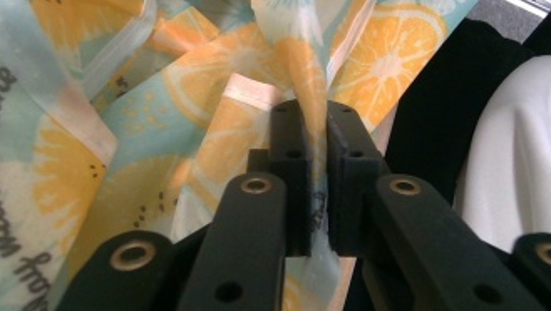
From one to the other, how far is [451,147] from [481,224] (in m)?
0.07

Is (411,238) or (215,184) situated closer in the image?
(411,238)

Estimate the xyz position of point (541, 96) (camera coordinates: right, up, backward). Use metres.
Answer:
(0.180, 0.040, -0.238)

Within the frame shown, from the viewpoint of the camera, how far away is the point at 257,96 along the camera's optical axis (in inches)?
4.45

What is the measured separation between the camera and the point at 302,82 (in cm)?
10.0

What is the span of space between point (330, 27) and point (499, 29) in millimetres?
1155

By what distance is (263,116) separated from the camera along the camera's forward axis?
0.380ft

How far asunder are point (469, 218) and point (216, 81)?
0.580 ft

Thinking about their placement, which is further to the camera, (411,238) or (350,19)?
(350,19)

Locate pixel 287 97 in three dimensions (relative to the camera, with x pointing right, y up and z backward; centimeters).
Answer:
(0.4, 1.9, -11.9)

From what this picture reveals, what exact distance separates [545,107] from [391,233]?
0.23m

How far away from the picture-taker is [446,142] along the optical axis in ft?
0.85

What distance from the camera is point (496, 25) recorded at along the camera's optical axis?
40.09 inches

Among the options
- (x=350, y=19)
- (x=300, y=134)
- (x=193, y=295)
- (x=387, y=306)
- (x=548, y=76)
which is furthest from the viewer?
(x=548, y=76)

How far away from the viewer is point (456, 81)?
286mm

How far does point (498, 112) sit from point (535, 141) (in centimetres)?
3.3

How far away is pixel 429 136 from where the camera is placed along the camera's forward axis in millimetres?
264

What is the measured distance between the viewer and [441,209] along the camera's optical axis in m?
0.07

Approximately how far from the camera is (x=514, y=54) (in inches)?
12.07

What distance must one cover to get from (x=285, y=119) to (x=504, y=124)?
0.640 ft

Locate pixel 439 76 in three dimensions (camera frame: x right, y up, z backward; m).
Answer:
(0.133, 0.065, -0.289)

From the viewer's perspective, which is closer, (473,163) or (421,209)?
(421,209)

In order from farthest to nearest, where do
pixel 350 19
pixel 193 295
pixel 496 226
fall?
pixel 496 226 → pixel 350 19 → pixel 193 295
